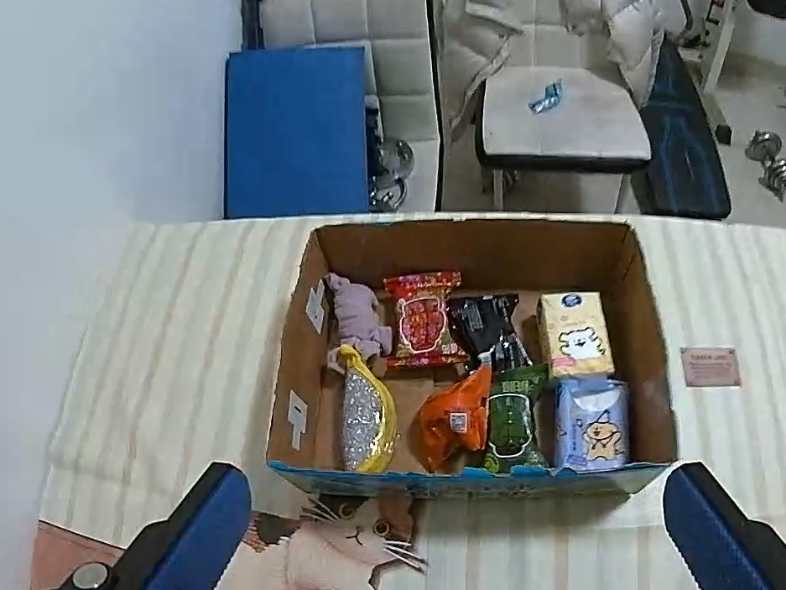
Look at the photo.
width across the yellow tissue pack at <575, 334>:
0.07 metres
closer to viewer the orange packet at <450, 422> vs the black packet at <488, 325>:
the orange packet
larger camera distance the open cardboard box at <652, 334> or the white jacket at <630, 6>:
the white jacket
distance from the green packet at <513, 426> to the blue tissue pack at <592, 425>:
0.08 metres
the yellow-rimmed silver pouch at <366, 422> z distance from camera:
0.47 metres
